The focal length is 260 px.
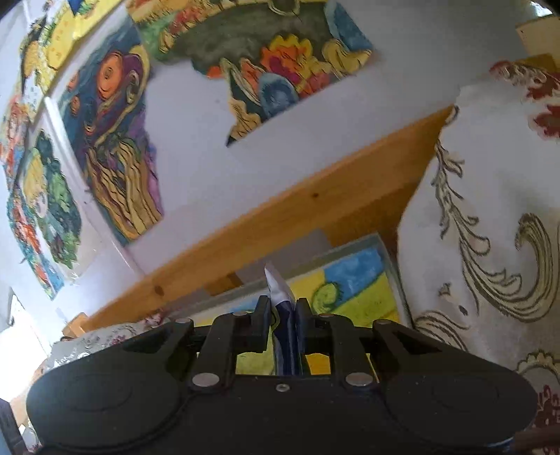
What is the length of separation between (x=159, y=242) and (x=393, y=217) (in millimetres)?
377

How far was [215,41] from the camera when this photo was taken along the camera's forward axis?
28.0cm

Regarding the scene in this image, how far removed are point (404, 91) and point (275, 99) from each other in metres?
0.172

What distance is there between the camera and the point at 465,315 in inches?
5.07

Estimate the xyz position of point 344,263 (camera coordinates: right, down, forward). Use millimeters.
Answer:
(69, 25, 288)

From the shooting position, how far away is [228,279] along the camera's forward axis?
1.158 feet

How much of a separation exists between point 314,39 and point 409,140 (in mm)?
184

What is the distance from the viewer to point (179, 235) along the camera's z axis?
0.418 m

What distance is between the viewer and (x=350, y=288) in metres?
0.267

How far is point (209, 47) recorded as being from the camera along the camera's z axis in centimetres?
28.5

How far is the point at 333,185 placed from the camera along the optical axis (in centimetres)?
27.5

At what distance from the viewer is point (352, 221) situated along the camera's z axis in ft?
0.942

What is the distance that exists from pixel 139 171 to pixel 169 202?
3.14 inches

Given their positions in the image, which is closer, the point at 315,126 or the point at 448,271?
the point at 448,271

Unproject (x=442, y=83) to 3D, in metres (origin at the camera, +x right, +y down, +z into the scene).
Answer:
(0.216, -0.213, 0.256)

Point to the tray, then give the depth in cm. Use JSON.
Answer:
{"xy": [350, 245], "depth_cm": 28.2}

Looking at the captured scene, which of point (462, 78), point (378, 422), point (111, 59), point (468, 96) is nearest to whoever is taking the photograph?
point (378, 422)

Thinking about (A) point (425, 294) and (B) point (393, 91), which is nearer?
(A) point (425, 294)
